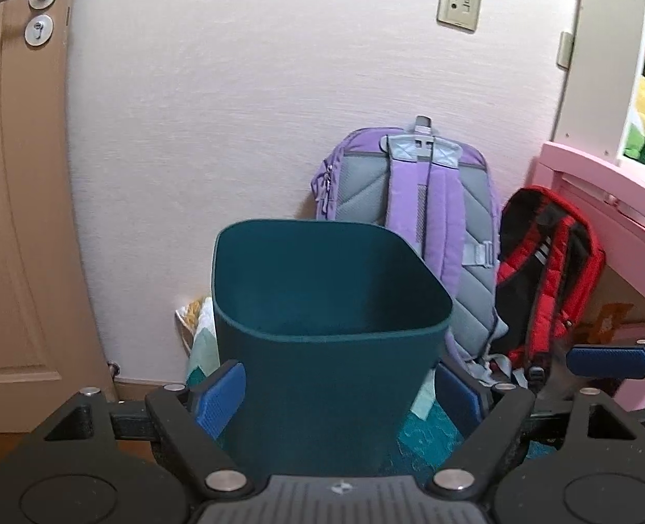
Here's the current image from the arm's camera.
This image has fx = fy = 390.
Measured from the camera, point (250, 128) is 66 cm away.
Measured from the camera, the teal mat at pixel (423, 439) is 53 cm away.
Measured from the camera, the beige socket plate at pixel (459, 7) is 58 cm away.
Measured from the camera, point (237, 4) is 55 cm away.
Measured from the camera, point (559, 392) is 77 cm away.
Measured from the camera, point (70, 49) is 52 cm away.
